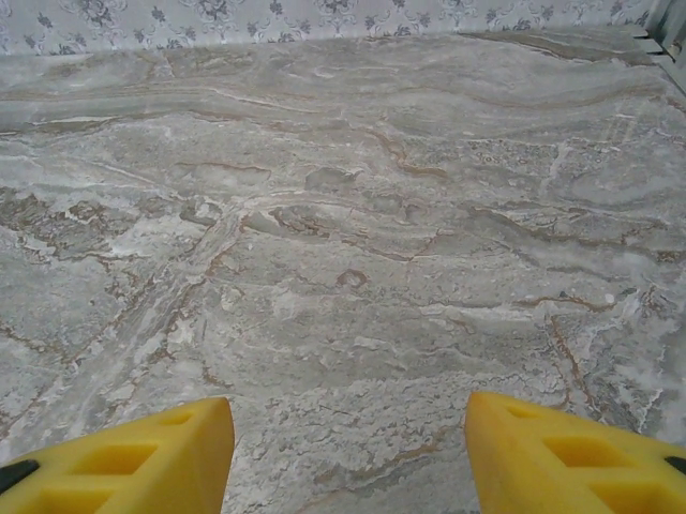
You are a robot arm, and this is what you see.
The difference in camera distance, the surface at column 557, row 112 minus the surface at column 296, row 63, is -2.5 inches.
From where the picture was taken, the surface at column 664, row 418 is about 6.5 inches away.
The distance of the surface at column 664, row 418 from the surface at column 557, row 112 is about 8.2 inches.
